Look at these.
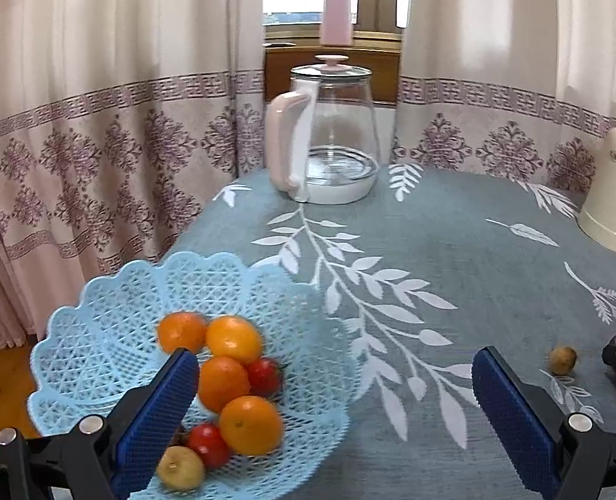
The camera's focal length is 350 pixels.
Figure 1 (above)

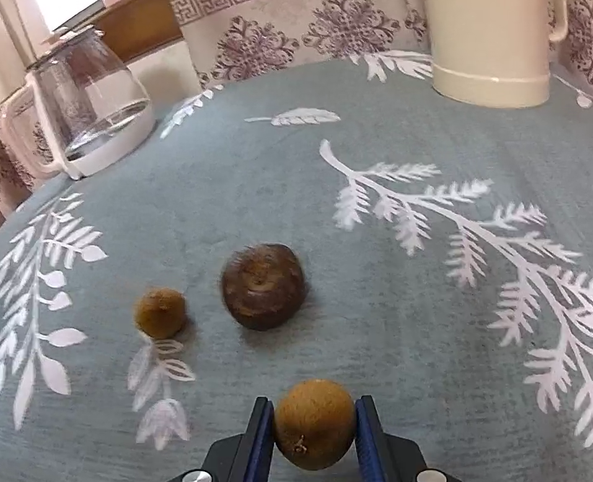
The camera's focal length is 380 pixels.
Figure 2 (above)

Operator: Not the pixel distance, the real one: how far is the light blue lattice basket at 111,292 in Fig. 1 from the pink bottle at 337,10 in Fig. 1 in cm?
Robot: 63.0 cm.
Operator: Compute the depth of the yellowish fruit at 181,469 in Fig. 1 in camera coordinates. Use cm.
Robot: 14.6 cm.
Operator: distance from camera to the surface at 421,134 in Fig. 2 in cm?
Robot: 27.6 cm.
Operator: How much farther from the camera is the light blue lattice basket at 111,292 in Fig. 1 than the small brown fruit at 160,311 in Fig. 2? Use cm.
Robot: 6.9 cm.
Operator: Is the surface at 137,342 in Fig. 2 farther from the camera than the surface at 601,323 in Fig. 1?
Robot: No.
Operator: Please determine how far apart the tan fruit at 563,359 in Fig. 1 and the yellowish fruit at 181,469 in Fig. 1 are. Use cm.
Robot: 29.0 cm.
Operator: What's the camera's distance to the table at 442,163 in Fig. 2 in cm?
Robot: 23.9 cm.
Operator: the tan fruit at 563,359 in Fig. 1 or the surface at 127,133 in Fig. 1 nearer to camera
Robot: The tan fruit at 563,359 in Fig. 1.
